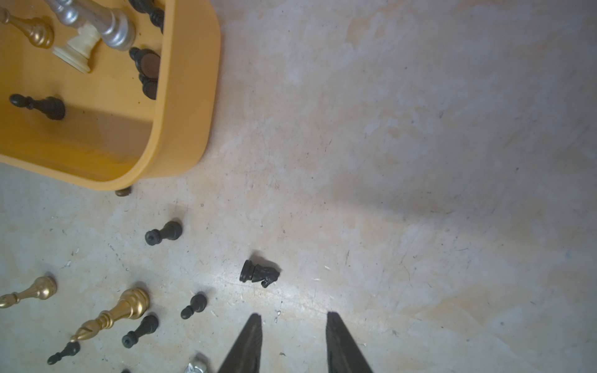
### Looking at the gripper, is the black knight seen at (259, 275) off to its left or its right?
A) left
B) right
A

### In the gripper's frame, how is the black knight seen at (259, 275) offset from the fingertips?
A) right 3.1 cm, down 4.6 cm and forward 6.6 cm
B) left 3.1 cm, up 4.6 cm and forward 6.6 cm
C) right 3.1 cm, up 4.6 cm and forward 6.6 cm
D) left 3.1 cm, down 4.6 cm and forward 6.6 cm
D

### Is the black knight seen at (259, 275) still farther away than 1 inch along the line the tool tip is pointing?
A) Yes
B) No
A

